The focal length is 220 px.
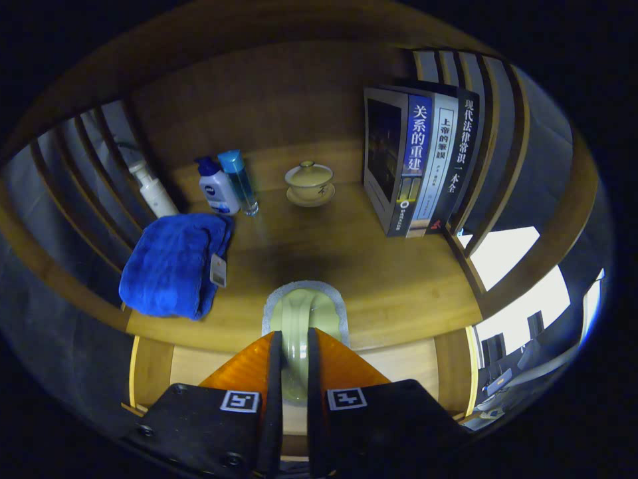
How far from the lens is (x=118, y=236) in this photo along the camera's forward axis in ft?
0.81

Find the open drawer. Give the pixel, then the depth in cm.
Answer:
(408, 362), 29.8 cm

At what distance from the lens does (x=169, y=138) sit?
12.57 inches

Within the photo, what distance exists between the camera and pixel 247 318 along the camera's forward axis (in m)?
0.26

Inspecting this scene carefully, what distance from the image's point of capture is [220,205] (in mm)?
385

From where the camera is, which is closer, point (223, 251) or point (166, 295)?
point (166, 295)

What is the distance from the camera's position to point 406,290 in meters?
0.27

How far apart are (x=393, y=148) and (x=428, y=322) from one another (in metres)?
0.26

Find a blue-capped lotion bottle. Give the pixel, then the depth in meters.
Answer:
(218, 187), 0.347 meters

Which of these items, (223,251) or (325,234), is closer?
(223,251)

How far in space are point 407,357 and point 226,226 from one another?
407 mm

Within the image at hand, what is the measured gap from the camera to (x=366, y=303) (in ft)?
0.86

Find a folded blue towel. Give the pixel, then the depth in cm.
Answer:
[175, 263], 24.2 cm

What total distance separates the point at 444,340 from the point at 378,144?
0.38 meters

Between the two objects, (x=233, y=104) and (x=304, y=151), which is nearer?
(x=233, y=104)

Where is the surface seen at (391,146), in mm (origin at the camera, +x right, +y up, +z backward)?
(102, 144, -258)

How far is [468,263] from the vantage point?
269 millimetres

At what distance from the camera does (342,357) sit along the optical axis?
0.319 ft

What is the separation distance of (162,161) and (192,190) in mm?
114

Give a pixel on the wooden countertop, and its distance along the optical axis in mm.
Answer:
(395, 279), 286 mm

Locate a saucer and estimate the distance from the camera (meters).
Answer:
[310,203], 0.396 meters

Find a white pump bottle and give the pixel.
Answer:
(154, 189)

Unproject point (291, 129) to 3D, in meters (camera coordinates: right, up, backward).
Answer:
(-0.045, 0.238, -0.359)
